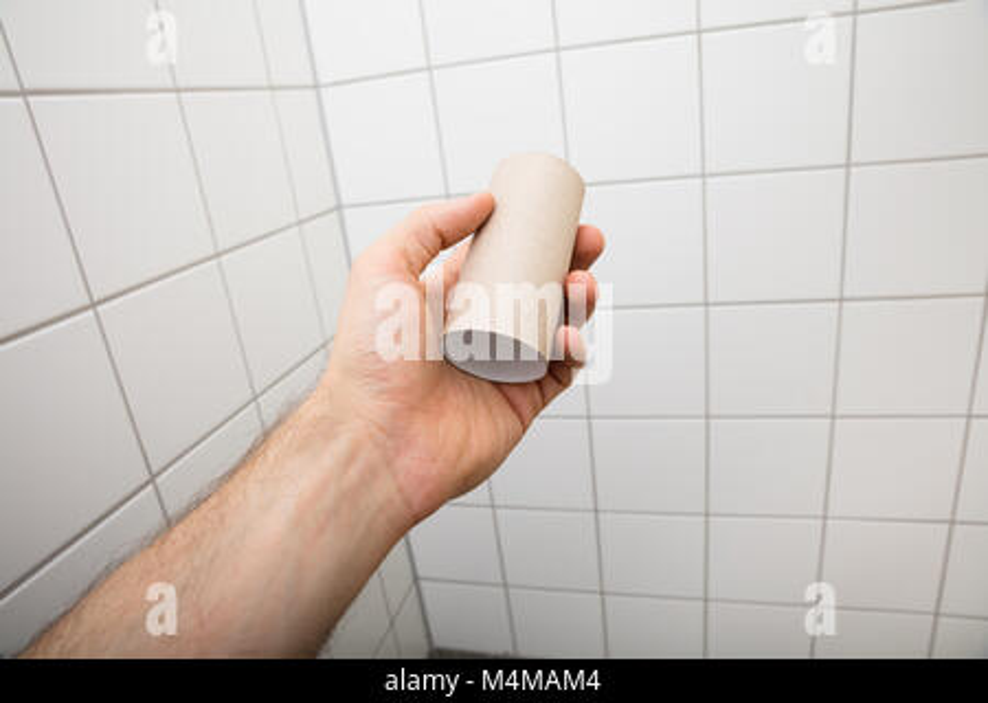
I'd like to know the width of the beige cardboard roll at (517, 271). (Unit: cm) Just the number.
Answer:
4.1
From the camera, how far is the beige cardboard roll at (517, 271), in cm? Just the number.
Answer:
28.9
From the image, estimate how long the beige cardboard roll at (517, 271) really is. (Unit: cm) Just the number.
Answer:
9.6
